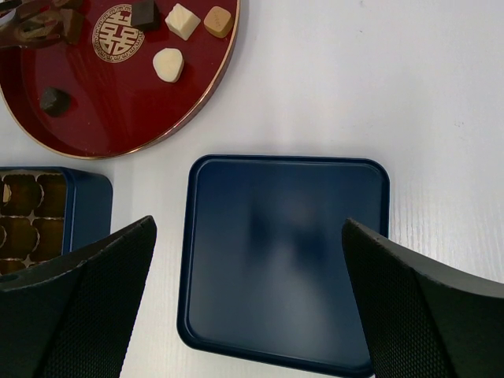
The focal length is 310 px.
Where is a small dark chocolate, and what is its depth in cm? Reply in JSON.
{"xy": [55, 101], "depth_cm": 34.4}
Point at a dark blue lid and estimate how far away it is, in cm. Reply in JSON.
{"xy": [266, 295], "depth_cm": 28.5}
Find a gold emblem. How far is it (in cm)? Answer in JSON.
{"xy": [116, 41], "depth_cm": 34.8}
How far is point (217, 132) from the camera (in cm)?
31.3
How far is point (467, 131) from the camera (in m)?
0.260
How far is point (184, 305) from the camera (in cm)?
30.2
